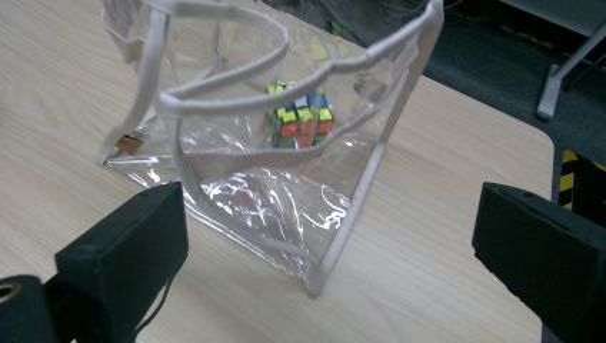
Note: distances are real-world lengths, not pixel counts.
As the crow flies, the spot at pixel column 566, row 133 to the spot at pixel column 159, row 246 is 1.85 m.
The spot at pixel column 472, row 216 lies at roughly 0.33 m from the camera.
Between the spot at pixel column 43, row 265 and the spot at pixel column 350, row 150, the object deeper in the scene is the spot at pixel column 350, row 150.
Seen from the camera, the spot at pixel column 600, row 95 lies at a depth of 1.64 m.
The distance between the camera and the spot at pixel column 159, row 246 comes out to 0.07 m.
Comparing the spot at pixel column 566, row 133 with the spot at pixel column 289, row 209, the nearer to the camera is the spot at pixel column 289, row 209.
